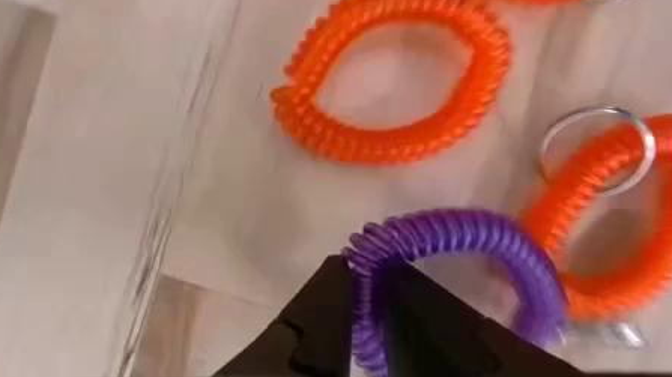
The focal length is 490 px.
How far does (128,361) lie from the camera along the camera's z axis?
0.128m

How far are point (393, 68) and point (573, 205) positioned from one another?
56 millimetres

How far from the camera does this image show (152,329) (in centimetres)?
12.8

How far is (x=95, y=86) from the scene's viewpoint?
0.408ft

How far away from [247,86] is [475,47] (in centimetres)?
5.7

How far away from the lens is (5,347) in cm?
12.8

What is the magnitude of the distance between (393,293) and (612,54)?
3.52 inches

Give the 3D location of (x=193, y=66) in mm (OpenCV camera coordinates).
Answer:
(-37, -31, 124)

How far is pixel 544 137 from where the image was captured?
0.126m

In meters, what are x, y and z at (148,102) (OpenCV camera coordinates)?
(-0.049, -0.022, 0.125)

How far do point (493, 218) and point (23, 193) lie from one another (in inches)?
4.68

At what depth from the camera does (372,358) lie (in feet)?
0.370

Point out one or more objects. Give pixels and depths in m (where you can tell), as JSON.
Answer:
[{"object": "purple keychain", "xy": [466, 259]}, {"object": "orange-red keychain", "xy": [394, 74], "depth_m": 0.123}, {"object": "metal ring", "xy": [648, 150]}]

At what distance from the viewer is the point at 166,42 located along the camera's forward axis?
124 mm

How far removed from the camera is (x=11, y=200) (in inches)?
4.95
